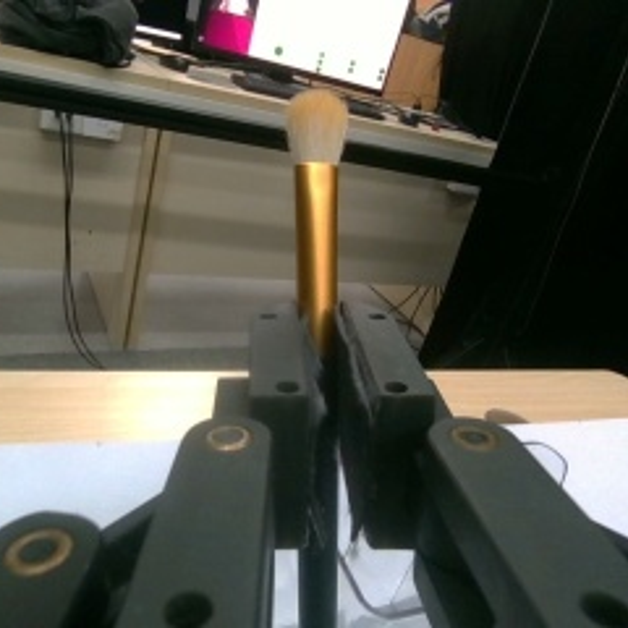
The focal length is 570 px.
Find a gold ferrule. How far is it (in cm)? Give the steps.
Position in the image: (315, 176)
Opposite edges: (316, 163), (316, 349)
Span in pixels = 349 − 163 = 186 px
Real span ≈ 3.0 cm
Distance from the camera = focal length × real span / span in pixels = 570 × 3.0 / 186 = 9.2 cm
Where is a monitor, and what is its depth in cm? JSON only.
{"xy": [328, 40], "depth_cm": 170.7}
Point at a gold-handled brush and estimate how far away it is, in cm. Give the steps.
Position in the image: (315, 111)
Opposite edges: (317, 90), (317, 349)
Span in pixels = 349 − 90 = 259 px
Real span ≈ 4.3 cm
Distance from the camera = focal length × real span / span in pixels = 570 × 4.3 / 259 = 9.5 cm
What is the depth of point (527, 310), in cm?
152.0
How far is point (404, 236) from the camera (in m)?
1.835
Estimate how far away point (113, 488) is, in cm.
29.5
